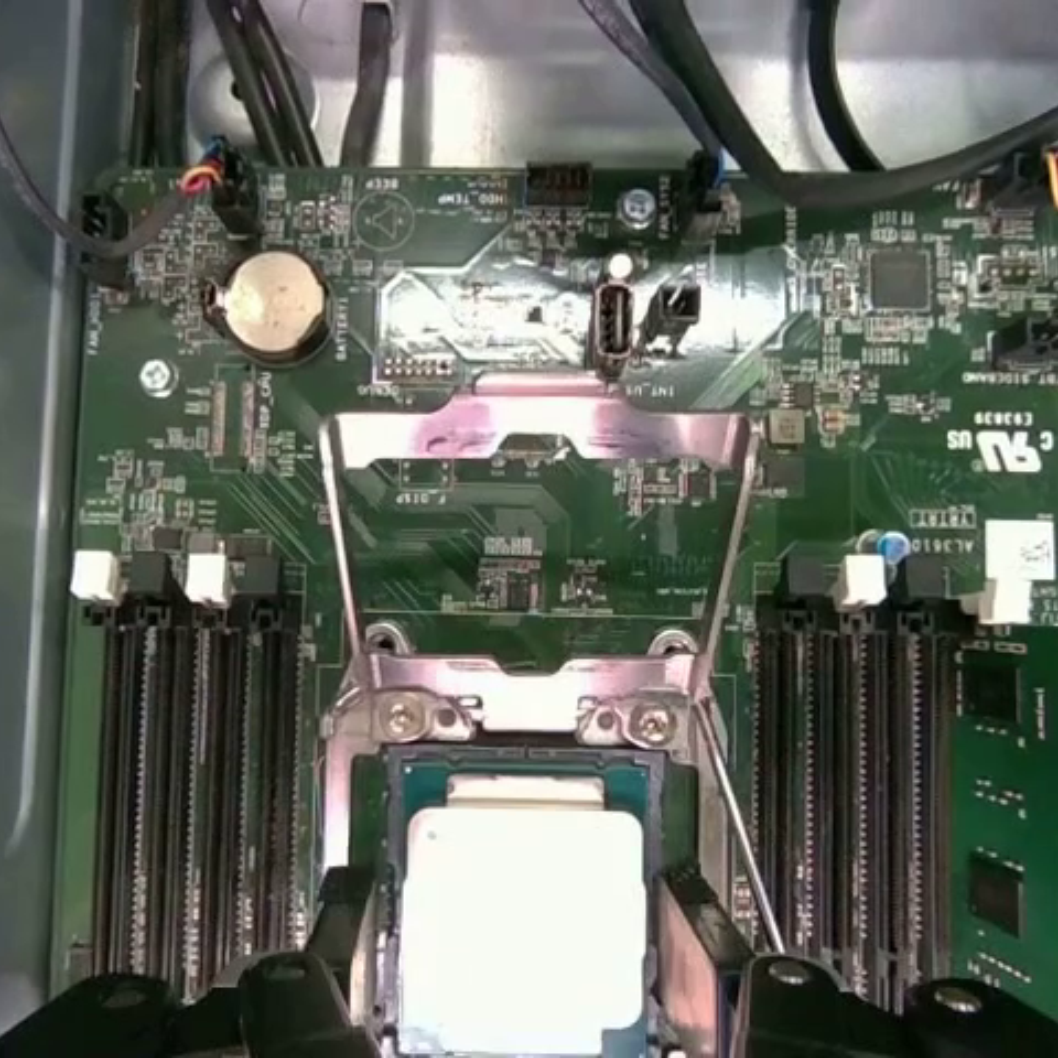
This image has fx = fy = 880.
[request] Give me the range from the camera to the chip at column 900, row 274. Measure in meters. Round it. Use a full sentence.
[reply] From the viewpoint of this photo, the chip at column 900, row 274 is 0.17 m away.
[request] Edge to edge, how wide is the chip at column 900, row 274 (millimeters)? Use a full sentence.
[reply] The estimated width of the chip at column 900, row 274 is 12 mm.
